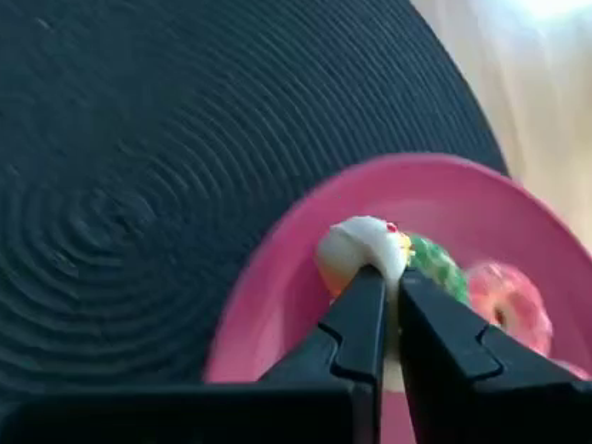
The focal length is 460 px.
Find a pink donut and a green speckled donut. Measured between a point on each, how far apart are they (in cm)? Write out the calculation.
Pink donut: pixel (504, 296), depth ≈ 17.5 cm
Green speckled donut: pixel (441, 261), depth ≈ 15.5 cm
Offset in the image plane ≈ 3.2 cm
Depth offset = 17.5 - 15.5 = 2.0 cm
Straight-line distance = √(offset in the image plane² + depth offset²) = √(3.2² + 2.0²) = 3.8 cm
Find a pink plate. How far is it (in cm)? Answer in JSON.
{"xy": [450, 202], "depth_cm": 18.7}
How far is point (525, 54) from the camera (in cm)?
29.4
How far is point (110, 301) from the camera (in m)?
0.132
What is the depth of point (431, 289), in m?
0.091
